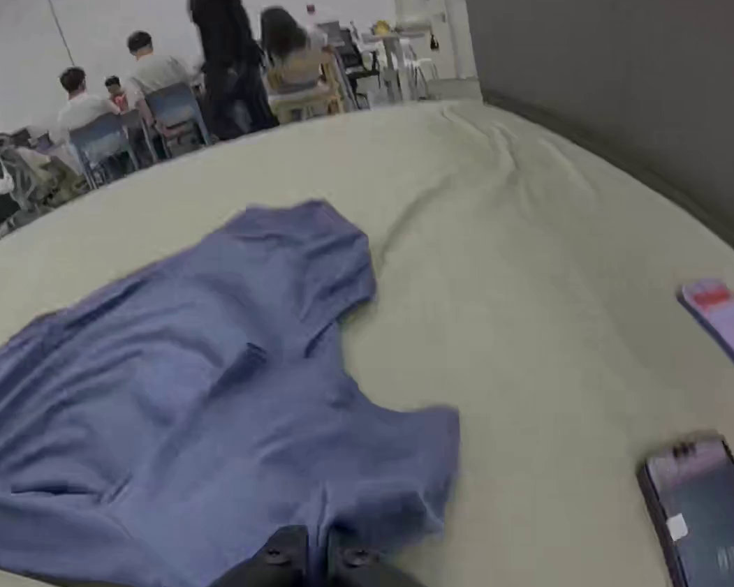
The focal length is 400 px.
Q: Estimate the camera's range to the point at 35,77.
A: 414.0 centimeters.
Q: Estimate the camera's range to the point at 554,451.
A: 23.1 centimeters.
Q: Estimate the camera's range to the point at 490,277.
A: 39.3 centimeters.
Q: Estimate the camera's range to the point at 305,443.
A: 19.8 centimeters.
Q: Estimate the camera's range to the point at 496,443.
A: 24.3 centimeters.
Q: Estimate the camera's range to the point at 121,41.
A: 432.0 centimeters.
